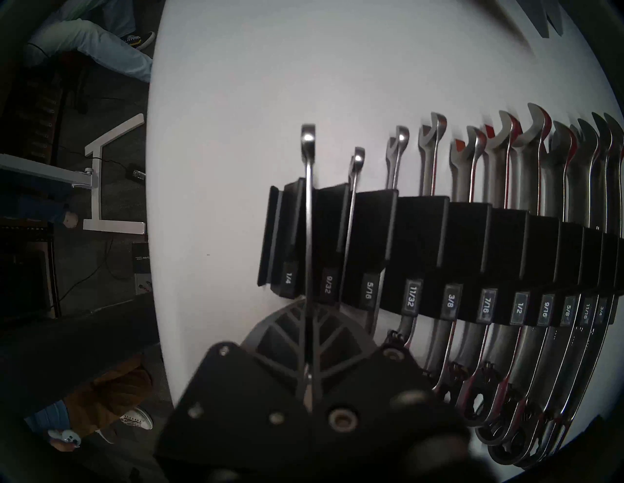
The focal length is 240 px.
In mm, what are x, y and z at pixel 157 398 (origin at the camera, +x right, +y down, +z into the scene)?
(-825, 873, 1126)

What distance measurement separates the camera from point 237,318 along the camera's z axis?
0.441ft

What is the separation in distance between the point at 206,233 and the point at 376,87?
0.428 ft

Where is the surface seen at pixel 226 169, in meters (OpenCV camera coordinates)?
(-0.048, -0.041, 0.136)

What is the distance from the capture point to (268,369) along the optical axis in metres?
0.071

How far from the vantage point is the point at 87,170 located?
1.087m

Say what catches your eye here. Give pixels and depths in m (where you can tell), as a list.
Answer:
- bulkier ratchet-head wrenches (499, 397): 0.102 m
- slim wrench (308, 215)
- rack (422, 233): 0.100 m

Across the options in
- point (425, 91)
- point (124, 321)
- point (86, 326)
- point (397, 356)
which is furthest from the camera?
point (124, 321)

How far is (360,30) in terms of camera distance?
5.09 inches

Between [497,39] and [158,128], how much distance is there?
23.9cm

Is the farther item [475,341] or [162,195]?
[162,195]

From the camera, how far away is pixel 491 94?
0.397ft

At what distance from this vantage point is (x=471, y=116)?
122 millimetres

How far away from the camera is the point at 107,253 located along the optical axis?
1.143 m

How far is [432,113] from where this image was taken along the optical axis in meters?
0.124

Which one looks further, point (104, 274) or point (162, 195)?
point (104, 274)

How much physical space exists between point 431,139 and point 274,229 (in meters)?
0.096

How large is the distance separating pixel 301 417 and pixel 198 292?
0.351 ft
